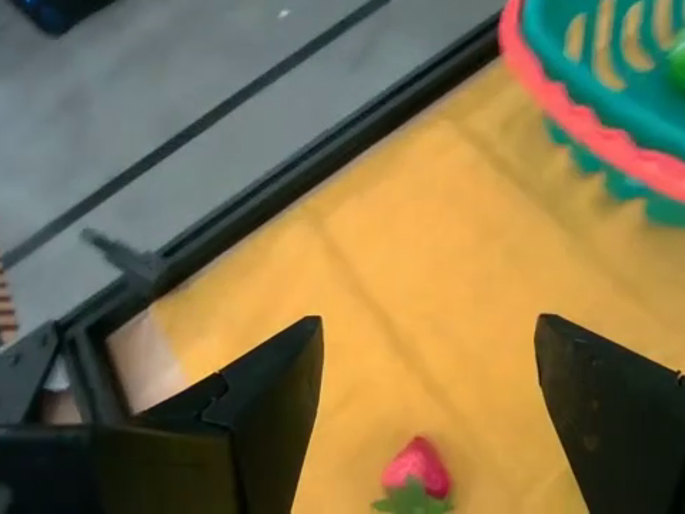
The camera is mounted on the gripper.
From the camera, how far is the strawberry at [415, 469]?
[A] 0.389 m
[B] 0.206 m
[B]
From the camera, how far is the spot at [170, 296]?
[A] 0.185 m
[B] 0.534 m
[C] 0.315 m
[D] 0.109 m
[C]
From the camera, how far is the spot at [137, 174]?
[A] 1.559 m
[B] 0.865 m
[A]
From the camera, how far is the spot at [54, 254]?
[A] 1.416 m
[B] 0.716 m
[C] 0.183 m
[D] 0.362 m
[A]
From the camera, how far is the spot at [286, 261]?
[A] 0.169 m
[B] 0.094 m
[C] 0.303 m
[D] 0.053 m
[C]
